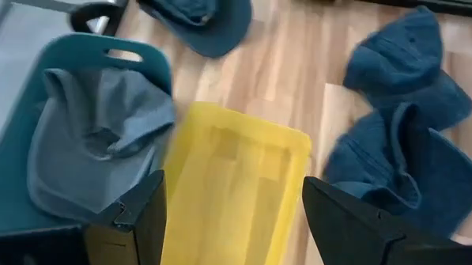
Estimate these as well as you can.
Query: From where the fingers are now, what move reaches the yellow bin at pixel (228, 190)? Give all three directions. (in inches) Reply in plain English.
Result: To get to the yellow bin at pixel (228, 190): 0.5 inches to the left, 6.1 inches down and 10.4 inches forward.
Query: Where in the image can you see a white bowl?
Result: I can't see the white bowl here.
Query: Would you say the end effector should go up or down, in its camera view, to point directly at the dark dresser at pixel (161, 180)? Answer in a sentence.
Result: I don't see any dark dresser in this image.
